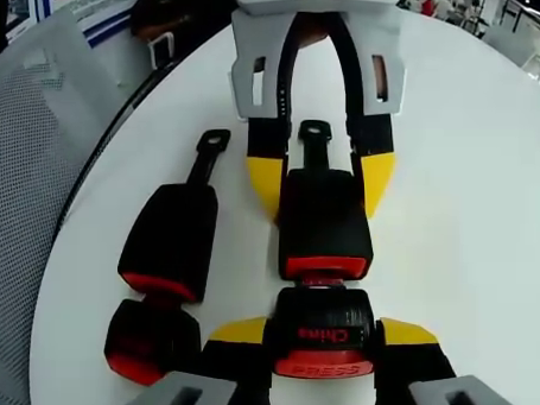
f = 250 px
Depth estimate for pixel x=355, y=298, please. Give it in cm.
Answer:
Around 11.4 centimeters
How far is pixel x=465, y=99 from where the picture was taken, in cm?
Answer:
Around 29.5 centimeters
Report the point-to-point distance between pixel x=226, y=74 and pixel x=382, y=143. Give it in cm.
Answer:
Around 27.8 centimeters
is pixel x=382, y=143 more distant from the lens than pixel x=226, y=74
(yes/no)
Answer:
No
Taking 20 centimeters as the threshold, is pixel x=322, y=56 beyond it from the camera? (yes/no)
Answer:
Yes
